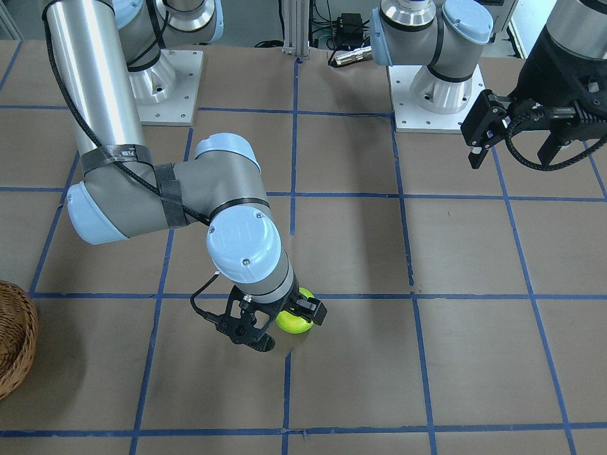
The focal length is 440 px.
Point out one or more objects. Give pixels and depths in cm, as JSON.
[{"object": "aluminium frame post", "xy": [296, 12], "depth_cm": 109.0}, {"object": "silver metal cylinder", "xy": [356, 54], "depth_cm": 118.4}]
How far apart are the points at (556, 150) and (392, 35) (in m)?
0.519
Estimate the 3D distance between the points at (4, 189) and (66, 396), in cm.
48.5
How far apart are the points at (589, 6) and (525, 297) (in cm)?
62.9
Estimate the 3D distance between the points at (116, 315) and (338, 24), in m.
1.920
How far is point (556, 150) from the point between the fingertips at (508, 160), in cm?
5.4
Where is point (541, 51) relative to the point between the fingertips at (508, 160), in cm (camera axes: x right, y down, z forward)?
-2.4, -8.1, -13.5
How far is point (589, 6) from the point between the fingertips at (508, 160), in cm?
21.6
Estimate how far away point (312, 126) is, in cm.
107.4
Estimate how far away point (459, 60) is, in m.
0.978
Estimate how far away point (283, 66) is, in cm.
116.3
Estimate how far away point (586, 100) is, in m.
0.375
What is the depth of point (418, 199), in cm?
98.4
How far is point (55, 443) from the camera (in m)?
0.712
